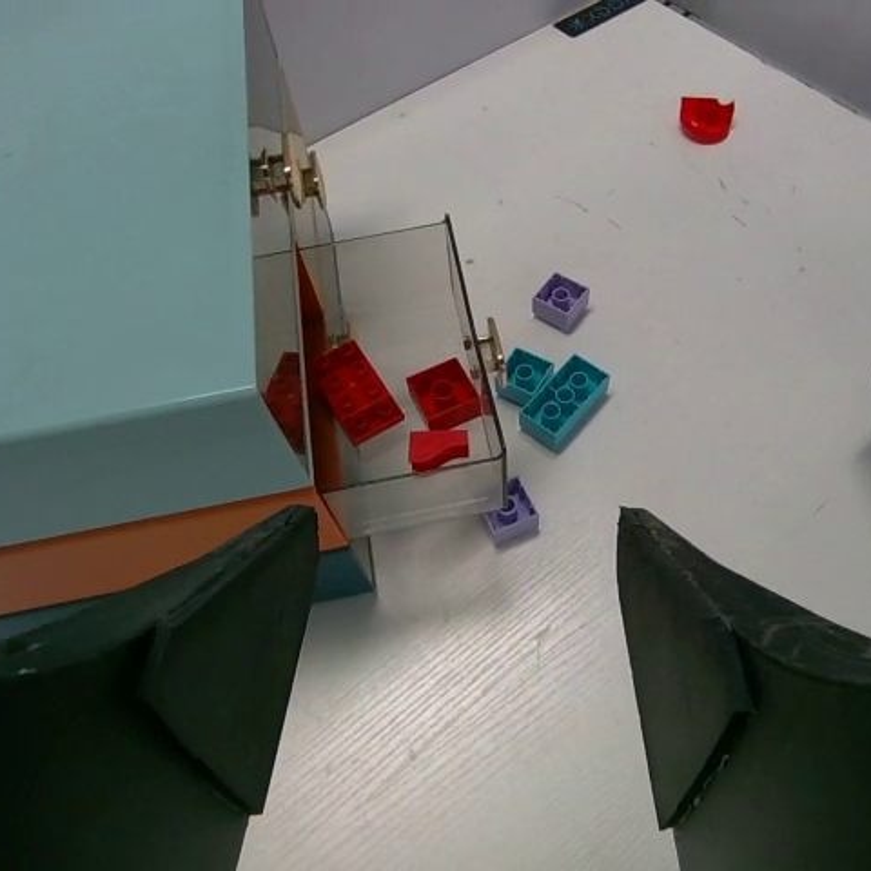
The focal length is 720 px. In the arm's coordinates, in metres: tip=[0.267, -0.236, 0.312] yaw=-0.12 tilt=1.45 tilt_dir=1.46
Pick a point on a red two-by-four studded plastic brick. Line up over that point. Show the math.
Red two-by-four studded plastic brick: pixel (347, 380)
Spot straight below the gripper: (495, 754)
Error right in the picture ≈ -0.082 m
Error up in the picture ≈ 0.179 m
Picture right, in the arm's axes = (cos(yaw), sin(yaw)) = (cos(-0.12), sin(-0.12)) = (0.993, -0.120)
Picture up, in the arm's axes = (-sin(yaw), cos(yaw)) = (0.120, 0.993)
Move = error right × picture right + error up × picture up = -0.082 × (0.993, -0.120) + 0.179 × (0.120, 0.993) = (-0.060, 0.188) m
Goal = tip + move = (0.267, -0.236) + (-0.060, 0.188) = (0.207, -0.048) m
Distance to move = √((-0.060)² + 0.188²) = 0.197 m
Lined up already (within 0.02 m)? 0.197 ≥ 0.02, so no
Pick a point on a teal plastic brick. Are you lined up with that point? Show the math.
Teal plastic brick: pixel (557, 412)
Spot straight below the gripper: (495, 754)
Error right in the picture ≈ 0.043 m
Error up in the picture ≈ 0.213 m
Picture right, in the arm's axes = (cos(yaw), sin(yaw)) = (cos(-0.12), sin(-0.12)) = (0.993, -0.120)
Picture up, in the arm's axes = (-sin(yaw), cos(yaw)) = (0.120, 0.993)
Move = error right × picture right + error up × picture up = 0.043 × (0.993, -0.120) + 0.213 × (0.120, 0.993) = (0.068, 0.206) m
Goal = tip + move = (0.267, -0.236) + (0.068, 0.206) = (0.335, -0.030) m
Distance to move = √(0.068² + 0.206²) = 0.217 m
Lined up (within 0.02 m)? 0.217 ≥ 0.02, so no
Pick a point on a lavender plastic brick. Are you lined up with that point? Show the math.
Lavender plastic brick: pixel (561, 300)
Spot straight below the gripper: (495, 754)
Error right in the picture ≈ 0.050 m
Error up in the picture ≈ 0.320 m
Picture right, in the arm's axes = (cos(yaw), sin(yaw)) = (cos(-0.12), sin(-0.12)) = (0.993, -0.120)
Picture up, in the arm's axes = (-sin(yaw), cos(yaw)) = (0.120, 0.993)
Move = error right × picture right + error up × picture up = 0.050 × (0.993, -0.120) + 0.320 × (0.120, 0.993) = (0.088, 0.312) m
Goal = tip + move = (0.267, -0.236) + (0.088, 0.312) = (0.355, 0.076) m
Distance to move = √(0.088² + 0.312²) = 0.324 m
Lined up (within 0.02 m)? 0.324 ≥ 0.02, so no
